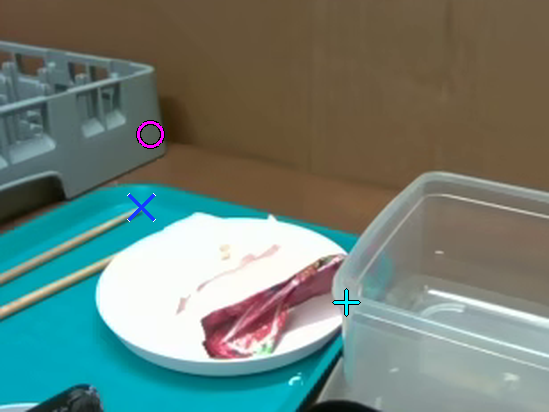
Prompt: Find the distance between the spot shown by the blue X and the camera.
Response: Its depth is about 23in.

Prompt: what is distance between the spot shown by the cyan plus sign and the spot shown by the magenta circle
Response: My estimate is 19in.

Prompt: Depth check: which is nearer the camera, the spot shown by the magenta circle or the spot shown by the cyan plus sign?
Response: The spot shown by the cyan plus sign is closer to the camera.

